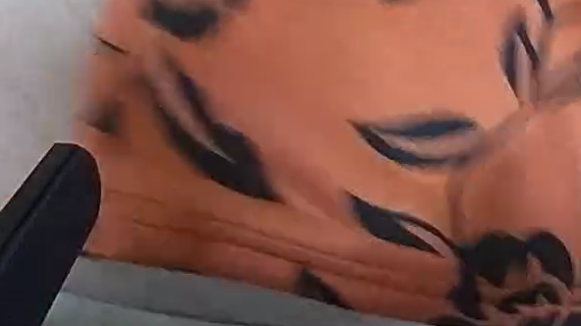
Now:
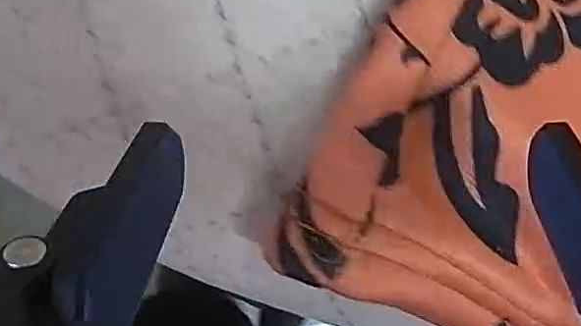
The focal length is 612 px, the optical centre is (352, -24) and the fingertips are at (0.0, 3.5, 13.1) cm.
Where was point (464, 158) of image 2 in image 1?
[184, 119]
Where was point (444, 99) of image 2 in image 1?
[149, 74]
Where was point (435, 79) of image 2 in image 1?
[136, 61]
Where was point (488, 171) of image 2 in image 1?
[208, 122]
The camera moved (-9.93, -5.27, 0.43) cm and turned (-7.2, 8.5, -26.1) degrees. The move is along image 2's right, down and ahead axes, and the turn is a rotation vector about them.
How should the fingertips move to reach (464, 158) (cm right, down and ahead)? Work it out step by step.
Same point in image 1: (184, 119)
Lens distortion: small
Corrected for the turn = (184, 119) rotated by (7.2, -8.5, 26.1) degrees = (56, -64)
Disparity in x = 56 - 464 = -408 px
Pixels from centre = 56 - 352 = -296 px
Depth = (focal length * move right - pixels from centre * move ahead) / disparity = (612 * (-9.93) - (-296) * 0.43) / (-408) = (-6077.16 - (-127.28)) / (-408) = -5949.88 / (-408) = 14.6 cm
Right of the camera ≈ 2.8 cm
Down from the camera ≈ 4.5 cm
Offset = (right, down, depth) - fingertips = (2.8, 4.5, 14.6) - (0.0, 3.5, 13.1) = (2.8, 1.0, 1.5) cm
Is that point where the fingertips would close? maybe
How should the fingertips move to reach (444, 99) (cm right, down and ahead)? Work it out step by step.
Same point in image 1: (149, 74)
Lens distortion: small
Corrected for the turn = (149, 74) rotated by (7.2, -8.5, 26.1) degrees = (39, -124)
Disparity in x = 39 - 444 = -405 px
Pixels from centre = 39 - 352 = -313 px
Depth = (focal length * move right - pixels from centre * move ahead) / disparity = (612 * (-9.93) - (-313) * 0.43) / (-405) = (-6077.16 - (-134.59)) / (-405) = -5942.57 / (-405) = 14.7 cm
Right of the camera = (x - centre x) * depth / focal length = (444 - 352) * 14.7 / 612 = 2.2 cm
Down from the camera = (y - centre y) * depth / focal length = (99 - (-24)) * 14.7 / 612 = 3.0 cm
Offset = (right, down, depth) - fingertips = (2.2, 3.0, 14.7) - (0.0, 3.5, 13.1) = (2.2, -0.5, 1.6) cm
Is that point where the fingertips would close? no
